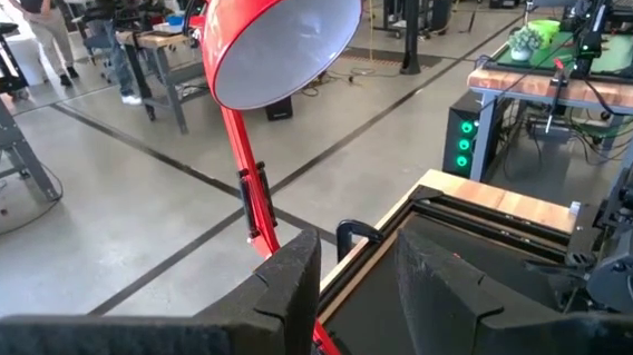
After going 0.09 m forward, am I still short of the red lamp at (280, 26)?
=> Yes.
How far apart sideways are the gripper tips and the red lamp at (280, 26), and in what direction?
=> 0.045 m left.
